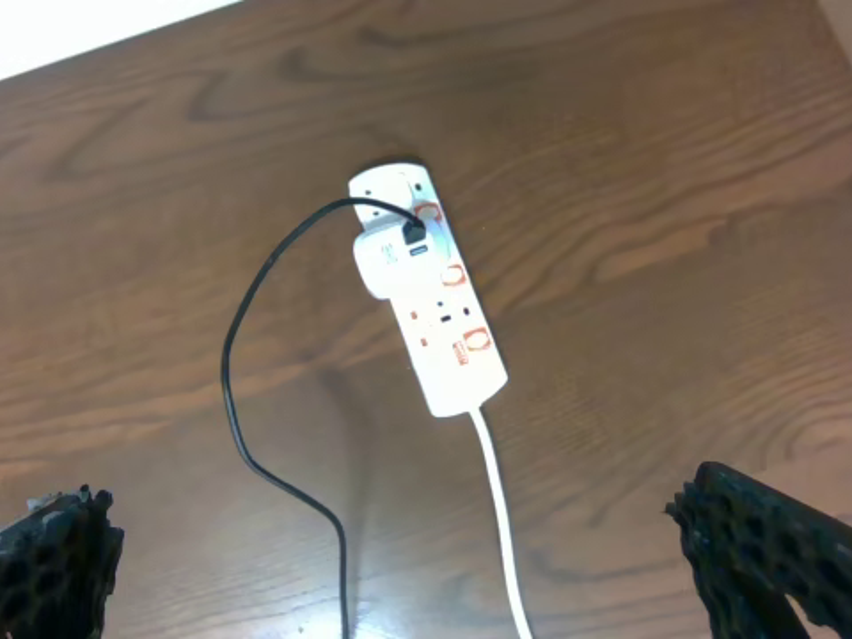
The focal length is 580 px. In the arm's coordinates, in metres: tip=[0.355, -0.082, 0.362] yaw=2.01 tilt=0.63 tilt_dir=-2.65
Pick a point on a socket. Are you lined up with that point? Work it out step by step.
Socket: at (426, 304)
Going straight down, the gripper lands at: (399, 455)
Offset right in the image ≈ 0.023 m
Offset up in the image ≈ 0.116 m
Image right, in the arm's axes = (cos(yaw), sin(yaw)) = (cos(2.01), sin(2.01)) = (-0.425, 0.905)
Image up, in the arm's axes = (-sin(yaw), cos(yaw)) = (-0.905, -0.425)
Move = offset right * image right + offset up * image up = 0.023 * (-0.425, 0.905) + 0.116 * (-0.905, -0.425) = (-0.115, -0.028) m
New position = tip + move = (0.355, -0.082) + (-0.115, -0.028) = (0.240, -0.110) m
Length of the move = sqrt((-0.115)^2 + (-0.028)^2) = 0.118 m
Lined up (within 0.02 m)? 0.118 >= 0.02, so no
